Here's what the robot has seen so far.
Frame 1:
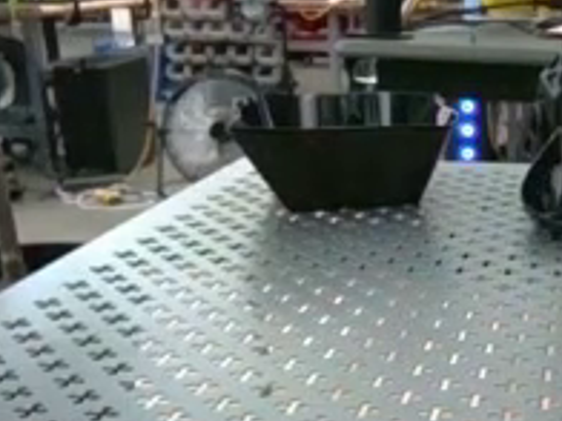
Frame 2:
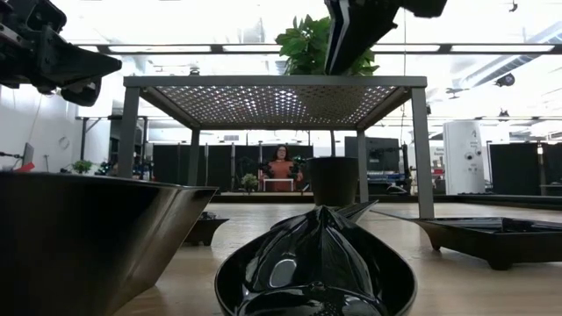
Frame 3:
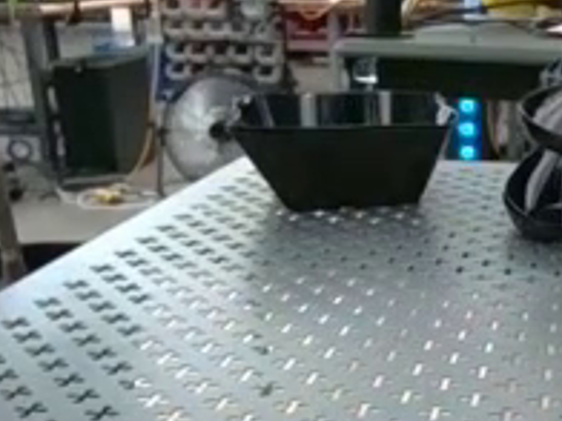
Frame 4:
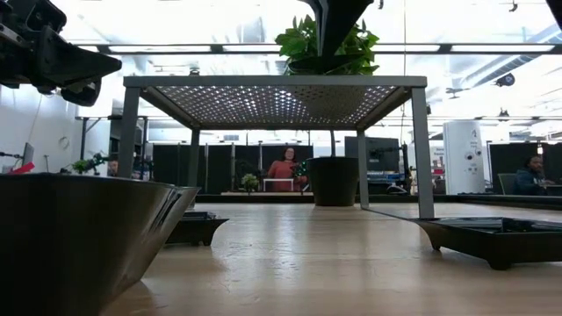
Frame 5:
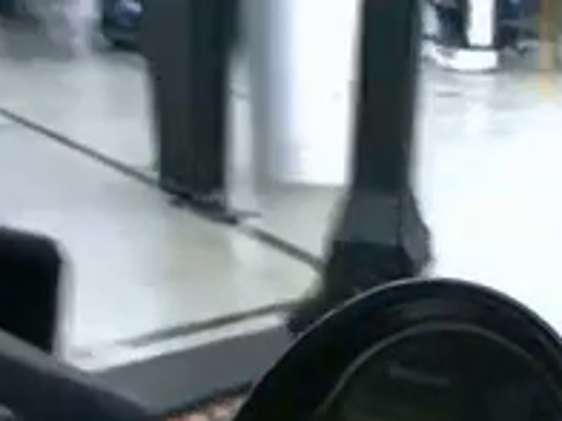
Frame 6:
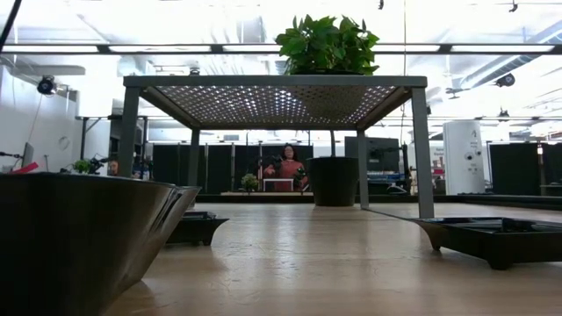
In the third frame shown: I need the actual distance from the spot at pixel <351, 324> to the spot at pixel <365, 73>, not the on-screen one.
Estimated: 765 mm.
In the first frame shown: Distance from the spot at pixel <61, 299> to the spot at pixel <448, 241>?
About 122 mm.
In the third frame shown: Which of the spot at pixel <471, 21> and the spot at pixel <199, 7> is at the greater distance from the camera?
It's the spot at pixel <199, 7>.
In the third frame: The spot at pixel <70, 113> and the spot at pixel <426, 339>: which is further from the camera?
The spot at pixel <70, 113> is farther.
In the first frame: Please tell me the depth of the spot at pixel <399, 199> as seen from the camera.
It's roughly 355 mm from the lens.
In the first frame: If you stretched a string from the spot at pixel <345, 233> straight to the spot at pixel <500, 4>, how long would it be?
876 mm
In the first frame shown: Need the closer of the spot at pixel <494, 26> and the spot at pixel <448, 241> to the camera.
Looks like the spot at pixel <448, 241>.
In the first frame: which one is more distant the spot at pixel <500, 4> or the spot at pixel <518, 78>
The spot at pixel <500, 4> is more distant.
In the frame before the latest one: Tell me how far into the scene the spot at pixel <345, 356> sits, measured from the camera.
The depth is 127 mm.
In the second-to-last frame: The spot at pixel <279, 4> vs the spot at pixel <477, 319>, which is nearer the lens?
Should be the spot at pixel <477, 319>.
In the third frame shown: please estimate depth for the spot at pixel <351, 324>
The depth is 240 mm.
